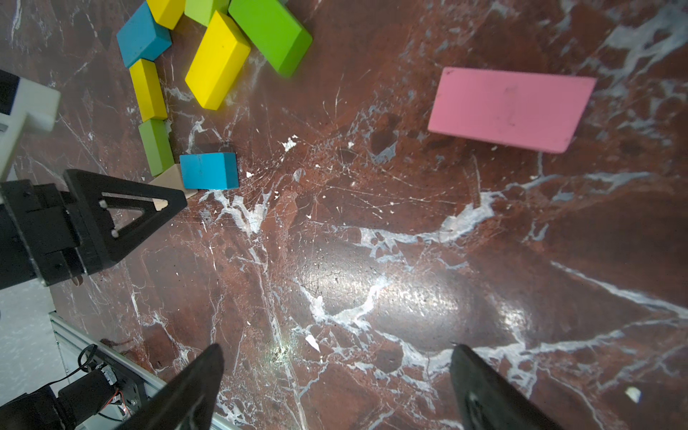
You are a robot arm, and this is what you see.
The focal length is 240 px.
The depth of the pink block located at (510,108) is 11.3 cm.
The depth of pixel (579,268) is 12.5 cm.
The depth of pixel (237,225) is 23.2 cm.
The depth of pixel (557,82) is 10.4 cm.
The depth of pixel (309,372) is 22.7 cm.
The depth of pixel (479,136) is 12.0 cm.
